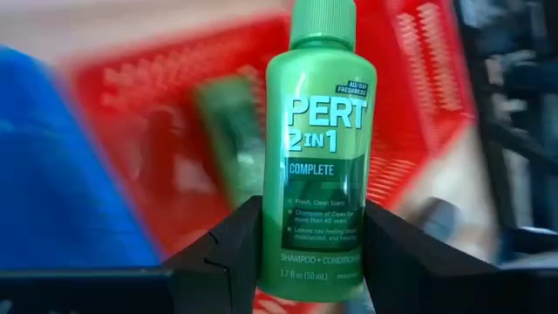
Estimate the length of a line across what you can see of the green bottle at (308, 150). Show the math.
Physical size: about 3.2 cm
Opposite edges: (266, 149), (369, 152)
Apparent size = sqrt((369 - 266)^2 + (152 - 149)^2) = 103 px
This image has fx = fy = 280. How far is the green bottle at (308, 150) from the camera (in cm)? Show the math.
Depth = focal length * physical size / apparent size = 280 * 3.2 / 103 = 8.7 cm
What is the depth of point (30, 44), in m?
0.133
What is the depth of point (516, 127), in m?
0.463
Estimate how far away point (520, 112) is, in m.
0.452
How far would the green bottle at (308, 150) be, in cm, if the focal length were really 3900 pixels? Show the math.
Depth = focal length * physical size / apparent size = 3900 * 3.2 / 103 = 121.2 cm
